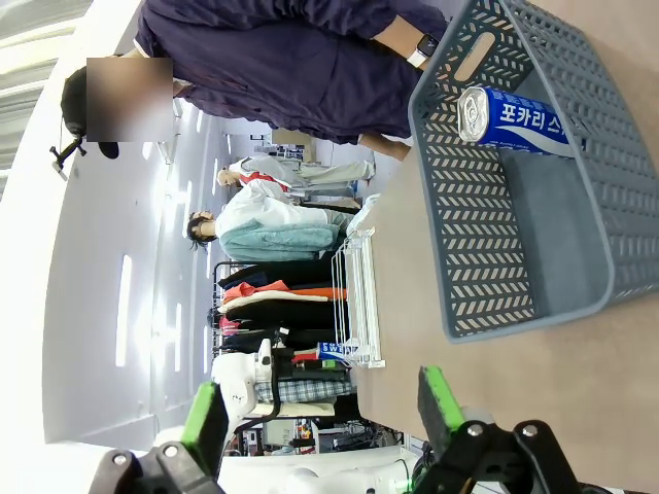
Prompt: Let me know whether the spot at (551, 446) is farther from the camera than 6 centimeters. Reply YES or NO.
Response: YES

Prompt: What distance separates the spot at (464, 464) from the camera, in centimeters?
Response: roughly 8.3 centimeters

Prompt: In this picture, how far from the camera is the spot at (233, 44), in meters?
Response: roughly 0.698 meters

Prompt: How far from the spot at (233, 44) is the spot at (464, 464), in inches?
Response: roughly 32.8 inches

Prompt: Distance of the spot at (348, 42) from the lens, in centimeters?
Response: roughly 71.4 centimeters

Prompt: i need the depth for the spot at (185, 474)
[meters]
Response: roughly 0.080 meters

